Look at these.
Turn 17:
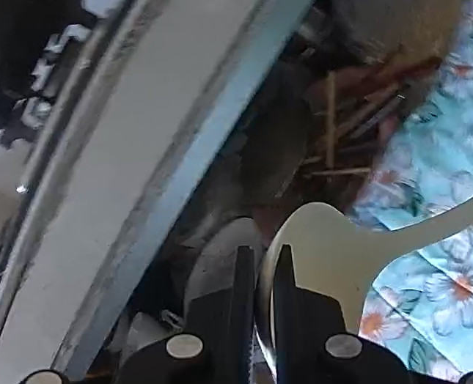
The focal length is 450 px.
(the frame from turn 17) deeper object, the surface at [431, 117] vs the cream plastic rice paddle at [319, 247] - the surface at [431, 117]
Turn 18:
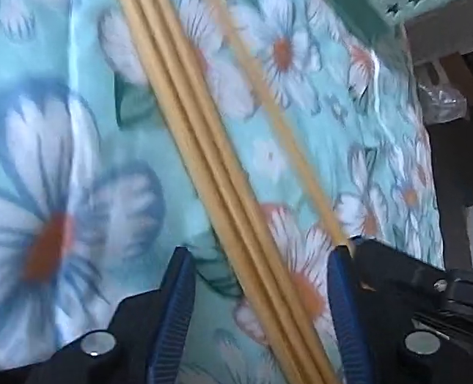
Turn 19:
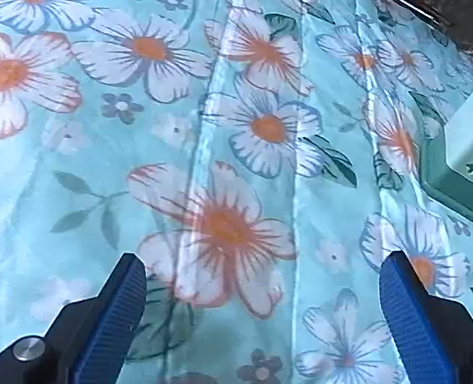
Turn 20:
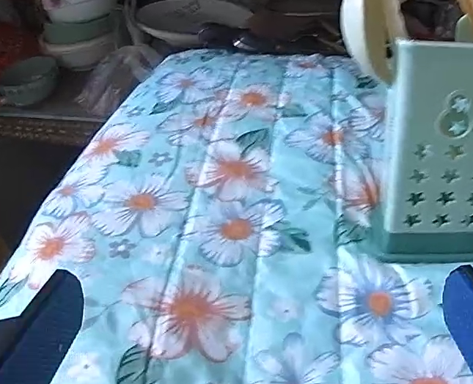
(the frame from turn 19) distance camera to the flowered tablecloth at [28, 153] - 14.5 cm
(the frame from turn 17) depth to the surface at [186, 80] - 29.8 cm
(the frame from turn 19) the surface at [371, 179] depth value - 23.2 cm
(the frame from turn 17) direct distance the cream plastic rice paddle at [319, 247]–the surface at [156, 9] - 20.8 cm
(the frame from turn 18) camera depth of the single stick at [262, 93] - 17.5 cm
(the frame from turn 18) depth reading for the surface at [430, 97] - 92.9 cm
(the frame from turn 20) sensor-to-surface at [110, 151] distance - 37.2 cm
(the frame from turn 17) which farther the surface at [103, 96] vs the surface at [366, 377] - the surface at [103, 96]
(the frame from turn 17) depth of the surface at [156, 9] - 27.3 cm
